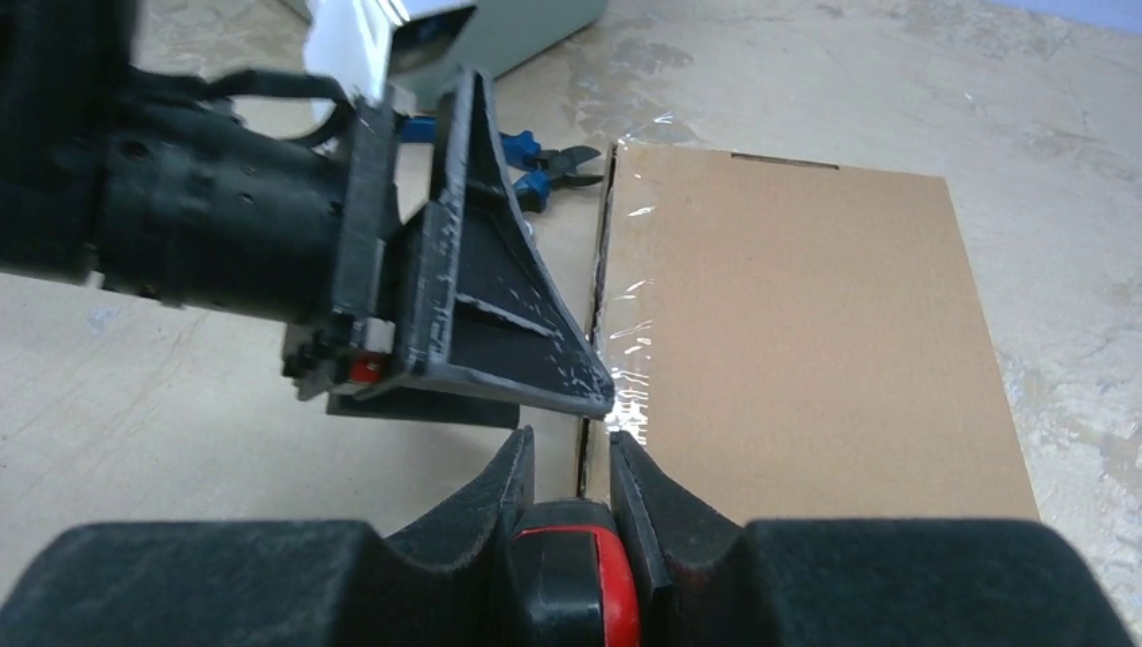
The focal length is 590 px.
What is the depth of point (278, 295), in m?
0.17
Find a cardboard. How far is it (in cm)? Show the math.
Pixel: (791, 333)
Edge pixels: (594, 324), (994, 357)
Size in pixels = sqrt((994 - 594)^2 + (357 - 324)^2) = 401 px
True size ≈ 18.4 cm
Depth = focal length * true size / size in pixels = 590 * 18.4 / 401 = 27.1 cm
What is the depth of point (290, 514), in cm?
27.3
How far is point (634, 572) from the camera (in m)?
0.09
